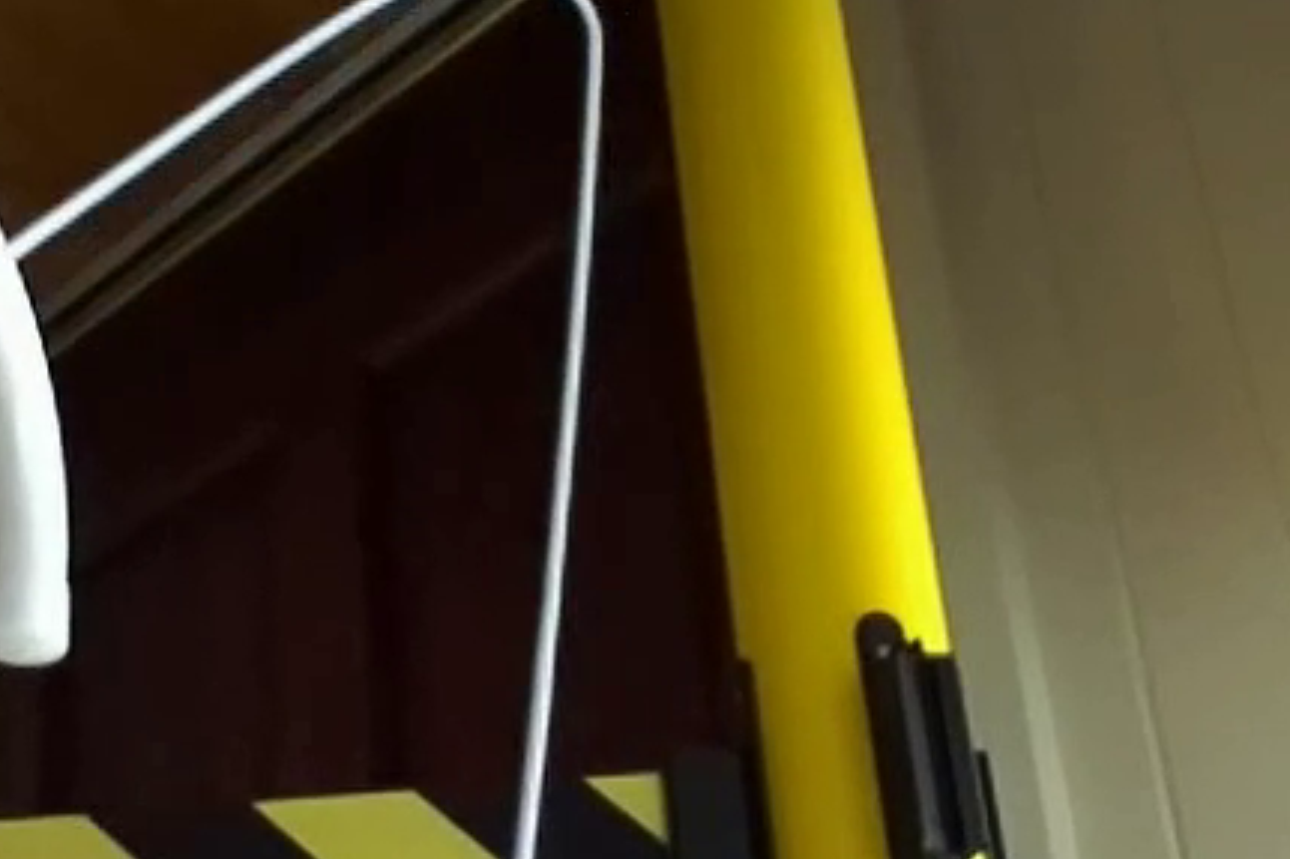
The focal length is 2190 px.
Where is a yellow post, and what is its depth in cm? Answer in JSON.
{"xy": [872, 776], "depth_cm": 62.6}
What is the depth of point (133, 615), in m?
1.873
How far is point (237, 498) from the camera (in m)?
1.807
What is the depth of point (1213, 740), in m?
1.065
